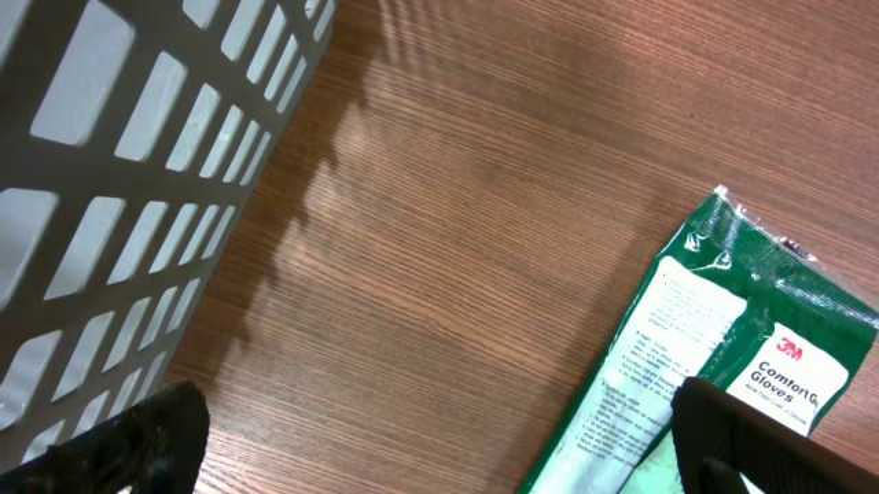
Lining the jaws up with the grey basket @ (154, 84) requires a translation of 6.6 cm left and 6.1 cm up.
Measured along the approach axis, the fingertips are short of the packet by 13.0 cm.
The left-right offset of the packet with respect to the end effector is 16.7 cm right.
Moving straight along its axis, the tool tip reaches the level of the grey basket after 3.8 cm.
